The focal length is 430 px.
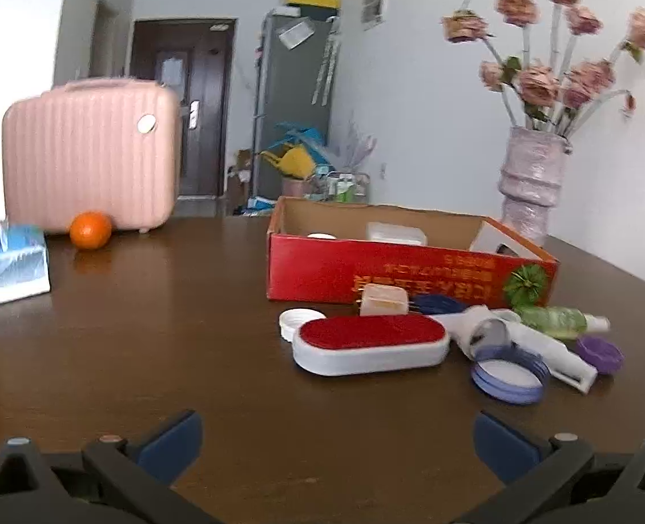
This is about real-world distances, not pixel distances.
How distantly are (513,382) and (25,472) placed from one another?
312mm

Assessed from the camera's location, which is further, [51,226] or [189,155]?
[189,155]

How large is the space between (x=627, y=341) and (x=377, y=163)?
6.314 ft

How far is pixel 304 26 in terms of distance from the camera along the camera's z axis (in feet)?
9.45

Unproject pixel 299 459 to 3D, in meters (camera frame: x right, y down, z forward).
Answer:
(-0.014, 0.113, 0.227)

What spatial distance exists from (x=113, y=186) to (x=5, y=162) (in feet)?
0.65

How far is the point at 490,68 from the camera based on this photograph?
0.76 metres

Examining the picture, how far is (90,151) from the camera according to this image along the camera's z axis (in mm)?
566

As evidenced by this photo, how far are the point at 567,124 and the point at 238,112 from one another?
436.5 cm

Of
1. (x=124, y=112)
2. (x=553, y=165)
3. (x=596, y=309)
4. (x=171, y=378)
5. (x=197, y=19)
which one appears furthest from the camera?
(x=197, y=19)

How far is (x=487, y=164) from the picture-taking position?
1318mm

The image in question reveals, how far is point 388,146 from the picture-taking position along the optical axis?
2.12 metres

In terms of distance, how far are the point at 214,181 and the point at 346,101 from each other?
2.45 m

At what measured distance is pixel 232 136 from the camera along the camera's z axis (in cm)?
466.5

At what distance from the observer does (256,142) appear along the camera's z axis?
3.20m

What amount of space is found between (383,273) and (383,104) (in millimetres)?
1939

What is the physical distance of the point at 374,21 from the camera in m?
2.23

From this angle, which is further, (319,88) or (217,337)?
(319,88)

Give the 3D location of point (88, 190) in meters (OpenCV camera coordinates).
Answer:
(-0.361, -0.119, 0.585)

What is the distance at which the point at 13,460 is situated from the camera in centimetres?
6.7

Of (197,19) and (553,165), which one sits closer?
(553,165)

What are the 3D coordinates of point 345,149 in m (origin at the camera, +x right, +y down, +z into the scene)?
(0.147, -0.762, 2.809)

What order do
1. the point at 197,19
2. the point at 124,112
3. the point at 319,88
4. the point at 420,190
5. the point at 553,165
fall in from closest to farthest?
the point at 124,112 < the point at 553,165 < the point at 420,190 < the point at 319,88 < the point at 197,19
